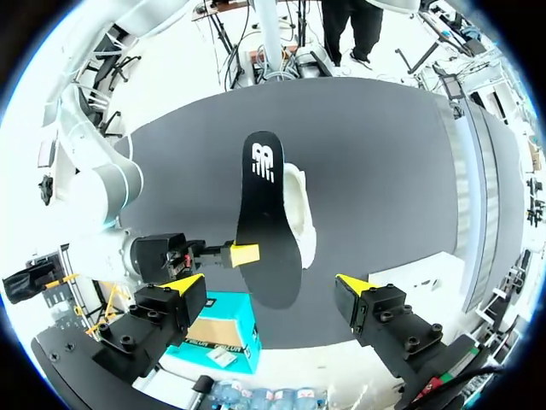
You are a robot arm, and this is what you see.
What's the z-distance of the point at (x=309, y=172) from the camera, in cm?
50.9 centimetres.

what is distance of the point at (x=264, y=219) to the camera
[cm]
The depth is 24.0 centimetres.

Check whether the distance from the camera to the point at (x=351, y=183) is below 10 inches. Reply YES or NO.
NO

